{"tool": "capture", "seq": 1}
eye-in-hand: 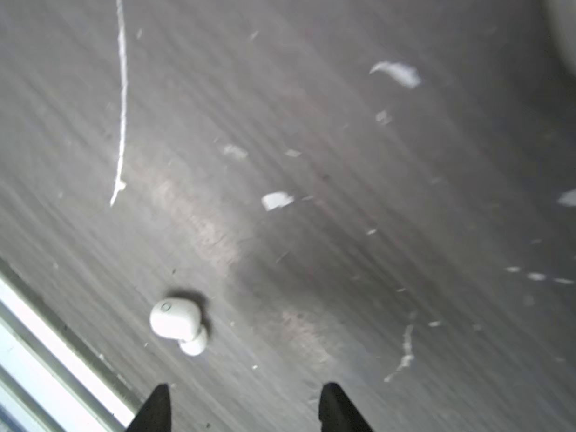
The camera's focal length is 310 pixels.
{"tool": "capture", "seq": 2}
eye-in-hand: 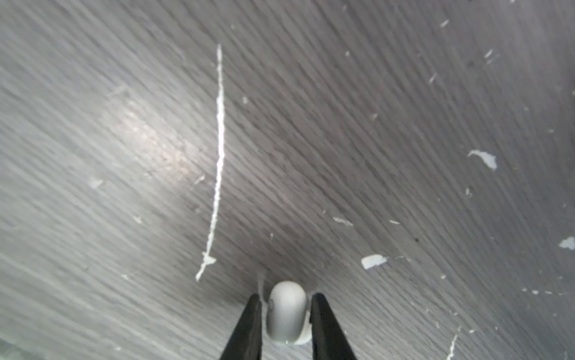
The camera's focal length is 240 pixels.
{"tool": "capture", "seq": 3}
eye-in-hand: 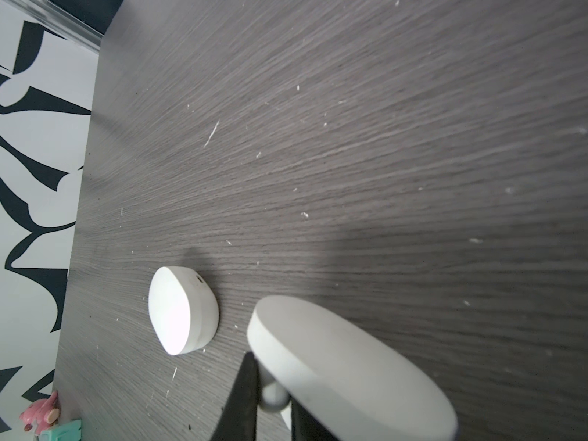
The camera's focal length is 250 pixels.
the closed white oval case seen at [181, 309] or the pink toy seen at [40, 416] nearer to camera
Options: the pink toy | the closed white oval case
the closed white oval case
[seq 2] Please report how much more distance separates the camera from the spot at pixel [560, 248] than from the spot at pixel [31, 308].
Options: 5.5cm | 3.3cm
3.3cm
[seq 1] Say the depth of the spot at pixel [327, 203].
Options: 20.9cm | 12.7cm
12.7cm
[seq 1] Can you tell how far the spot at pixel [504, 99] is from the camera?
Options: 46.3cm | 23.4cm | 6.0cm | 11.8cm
11.8cm
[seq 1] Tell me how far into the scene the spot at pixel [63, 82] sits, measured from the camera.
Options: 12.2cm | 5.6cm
12.2cm
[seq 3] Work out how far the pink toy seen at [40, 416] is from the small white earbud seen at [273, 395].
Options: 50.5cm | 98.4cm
50.5cm
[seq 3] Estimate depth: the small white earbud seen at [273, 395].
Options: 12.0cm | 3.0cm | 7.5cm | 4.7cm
7.5cm
